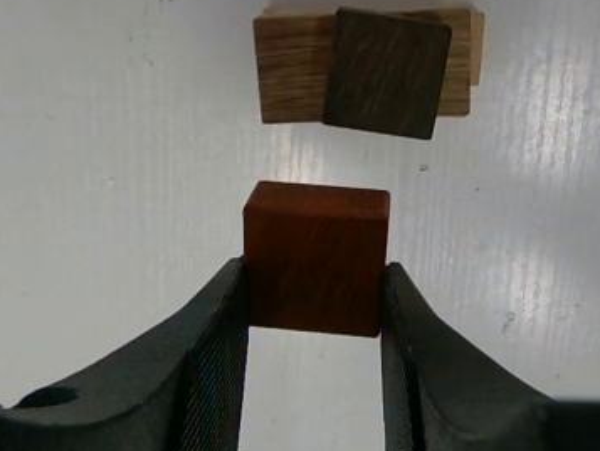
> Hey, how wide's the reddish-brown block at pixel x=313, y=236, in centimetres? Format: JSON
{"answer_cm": 3.0}
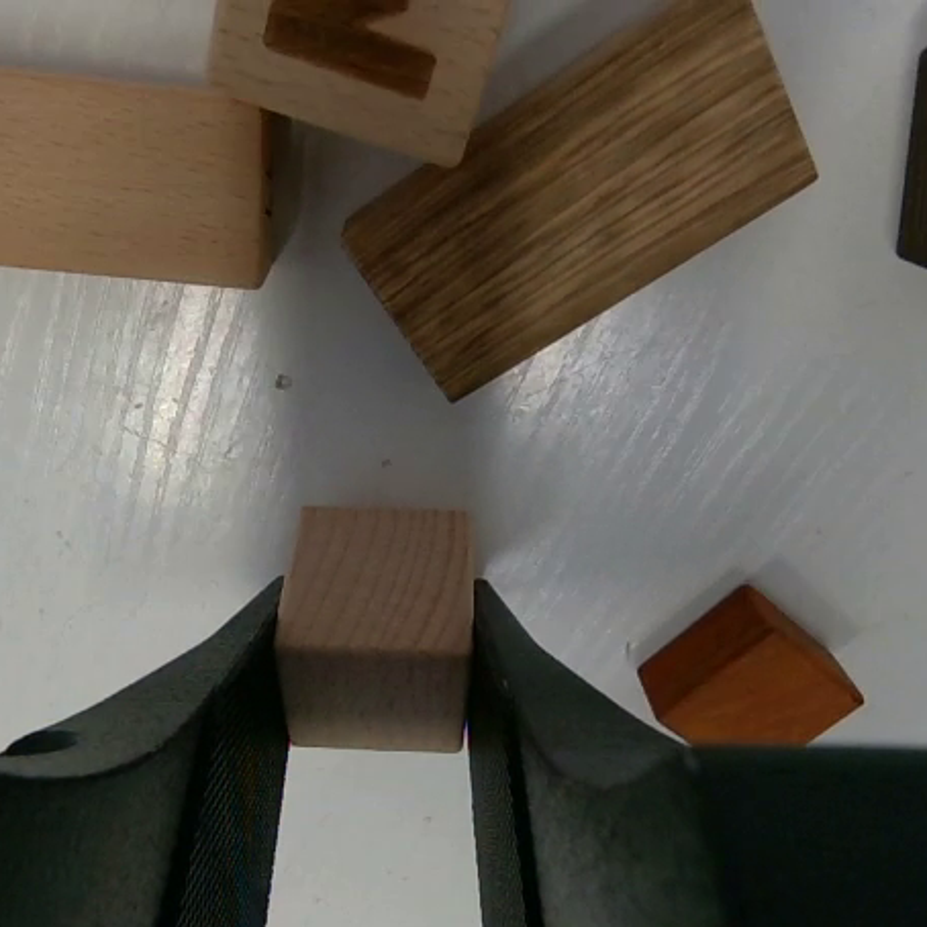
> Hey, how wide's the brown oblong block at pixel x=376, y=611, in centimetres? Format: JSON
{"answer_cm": 2.9}
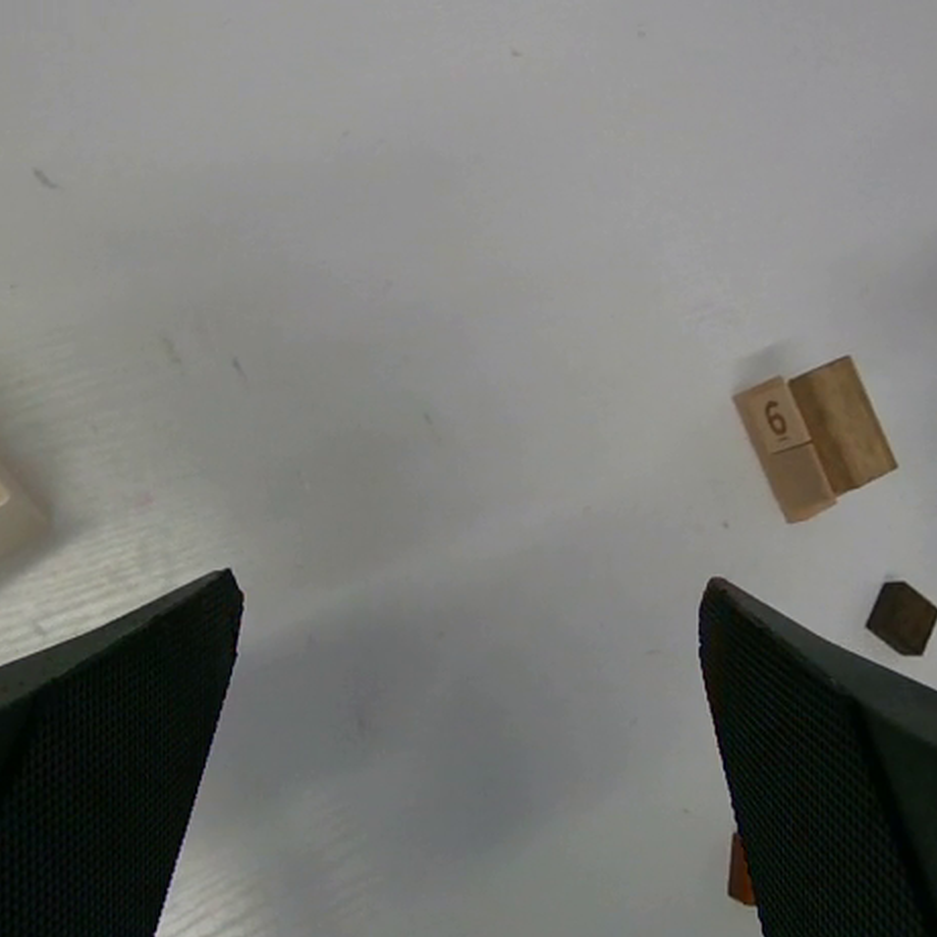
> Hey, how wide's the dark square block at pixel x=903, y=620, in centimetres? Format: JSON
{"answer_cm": 3.2}
